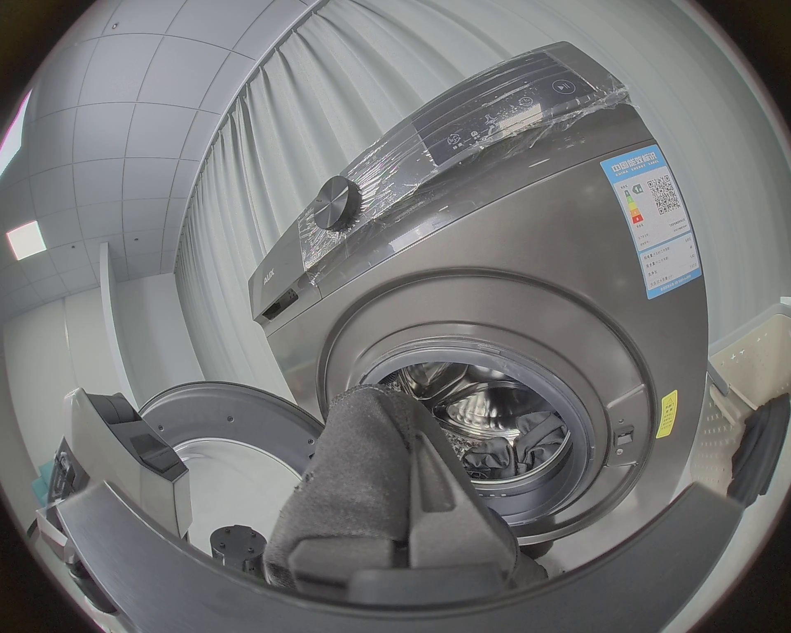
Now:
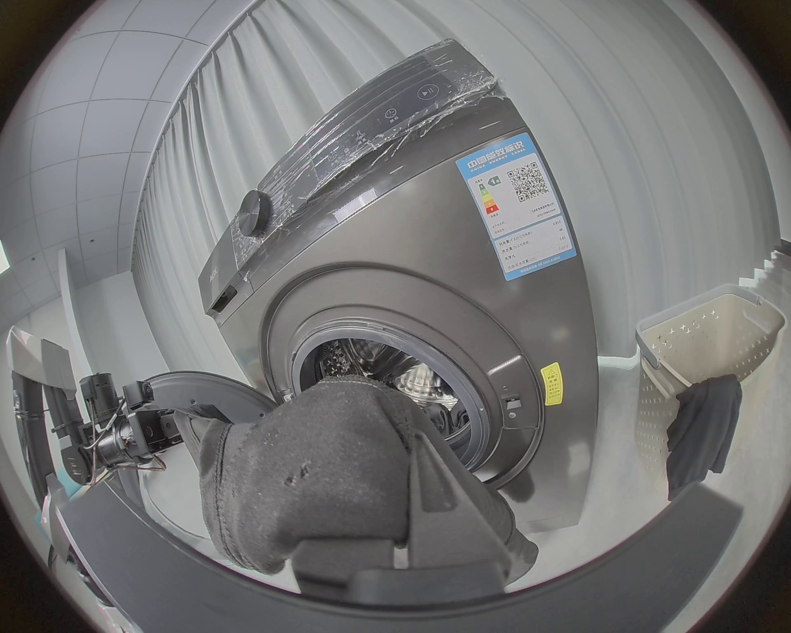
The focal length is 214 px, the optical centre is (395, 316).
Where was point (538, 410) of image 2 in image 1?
[646, 444]
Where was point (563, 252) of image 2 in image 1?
[693, 271]
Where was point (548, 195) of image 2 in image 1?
[680, 211]
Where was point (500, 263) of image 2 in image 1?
[644, 279]
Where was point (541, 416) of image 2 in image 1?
[647, 450]
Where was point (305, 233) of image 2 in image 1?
[408, 228]
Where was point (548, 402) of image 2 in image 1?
[658, 434]
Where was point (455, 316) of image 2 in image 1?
[588, 339]
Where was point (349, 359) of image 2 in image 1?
[400, 383]
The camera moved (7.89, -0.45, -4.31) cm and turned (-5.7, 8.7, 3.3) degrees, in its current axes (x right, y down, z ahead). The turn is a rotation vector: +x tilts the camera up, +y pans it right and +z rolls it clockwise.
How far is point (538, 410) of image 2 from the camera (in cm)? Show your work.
Same point in image 1: (646, 444)
Lens distortion: too large to triangulate
Depth by eye ≈ 20.6 cm
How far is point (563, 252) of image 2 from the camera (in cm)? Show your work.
Same point in image 1: (693, 271)
Lens distortion: too large to triangulate
Depth by eye ≈ 14.7 cm
